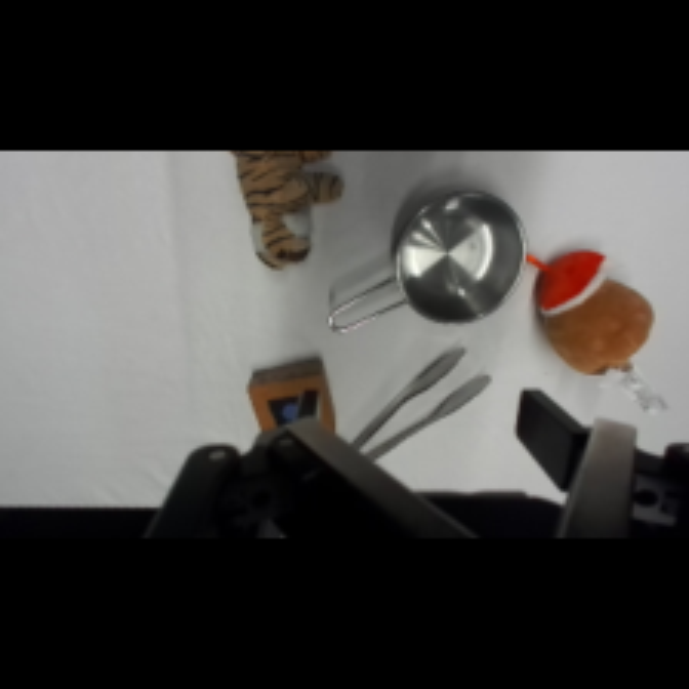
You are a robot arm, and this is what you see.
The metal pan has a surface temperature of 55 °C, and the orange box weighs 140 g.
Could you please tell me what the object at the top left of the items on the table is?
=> It is a plush tiger toy.
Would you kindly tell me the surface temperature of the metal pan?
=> The surface temperature of the metal pan is 55 °C.
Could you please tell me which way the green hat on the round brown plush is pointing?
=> The hat on the round brown plush is actually red and white, not green, and it points to the left, towards the pan.
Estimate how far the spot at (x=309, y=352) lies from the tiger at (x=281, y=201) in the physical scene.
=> Approximately 0.189 meters.
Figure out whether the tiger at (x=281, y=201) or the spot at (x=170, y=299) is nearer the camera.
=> The tiger at (x=281, y=201).
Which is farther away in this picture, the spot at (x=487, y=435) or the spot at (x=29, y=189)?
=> The spot at (x=487, y=435).
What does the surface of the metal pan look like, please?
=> Shiny and reflective
